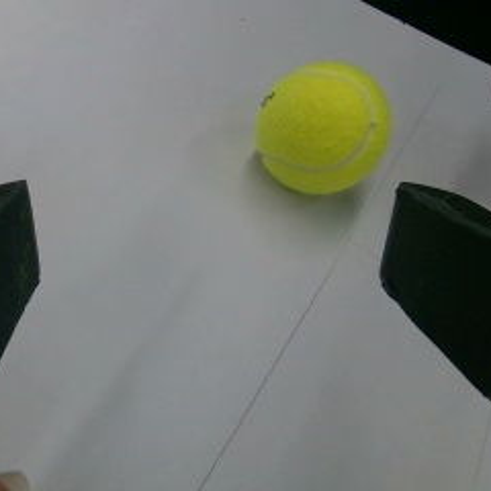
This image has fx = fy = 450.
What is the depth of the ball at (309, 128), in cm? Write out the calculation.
Real size ≈ 6.3 cm
Opposite edges: (256, 128), (389, 128)
Size in the image = 389 − 256 = 133 px
Depth = focal length × real size / size in the image = 450 × 6.3 / 133 = 21.3 cm
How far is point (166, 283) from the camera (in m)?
0.205
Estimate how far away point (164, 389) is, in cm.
18.0
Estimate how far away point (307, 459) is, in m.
0.175
